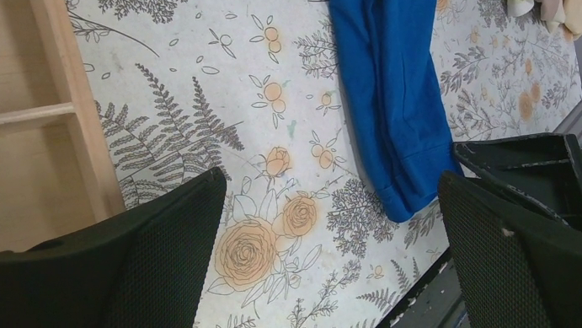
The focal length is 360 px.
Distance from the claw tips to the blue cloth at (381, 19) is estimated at 15 cm.
